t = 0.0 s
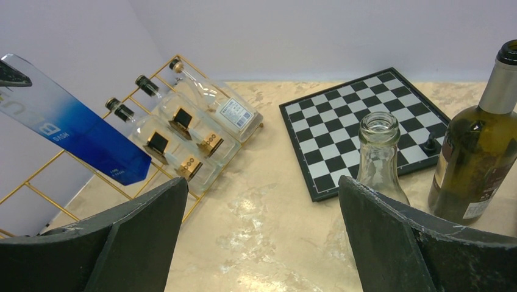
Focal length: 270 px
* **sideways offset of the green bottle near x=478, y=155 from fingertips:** right by 9.7 in
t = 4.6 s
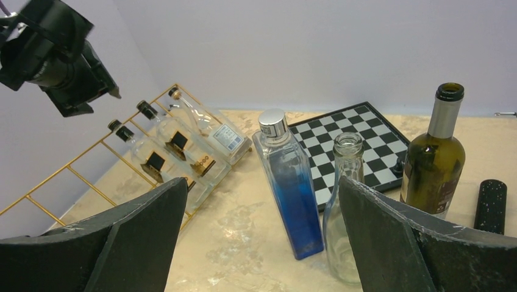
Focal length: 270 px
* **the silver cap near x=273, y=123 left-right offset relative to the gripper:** right by 0.6 in
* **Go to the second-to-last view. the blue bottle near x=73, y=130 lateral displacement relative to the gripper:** left by 12.0 in
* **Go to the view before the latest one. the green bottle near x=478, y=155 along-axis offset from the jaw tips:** 4.6 in
